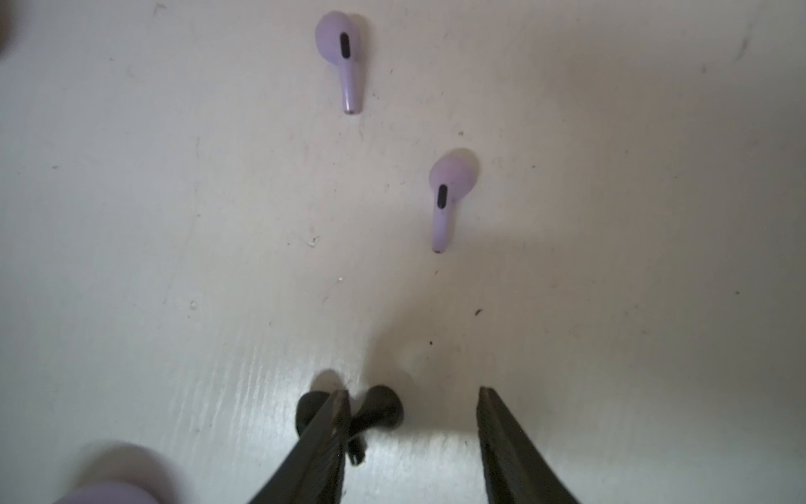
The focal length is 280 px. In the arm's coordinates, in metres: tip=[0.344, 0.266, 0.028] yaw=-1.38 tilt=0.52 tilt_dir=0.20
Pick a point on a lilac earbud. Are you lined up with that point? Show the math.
Lilac earbud: pixel (337, 30)
Spot straight below the gripper: (410, 383)
Error right in the image ~ -0.026 m
Error up in the image ~ 0.121 m
Image right, in the arm's axes = (cos(yaw), sin(yaw)) = (cos(-1.38), sin(-1.38)) = (0.190, -0.982)
Image up, in the arm's axes = (-sin(yaw), cos(yaw)) = (0.982, 0.190)
Move = error right * image right + error up * image up = -0.026 * (0.190, -0.982) + 0.121 * (0.982, 0.190) = (0.114, 0.049) m
Target = tip + move = (0.344, 0.266) + (0.114, 0.049) = (0.458, 0.315) m
Distance to move = sqrt(0.114**2 + 0.049**2) = 0.124 m
Lined up (within 0.02 m)? 0.124 >= 0.02, so no
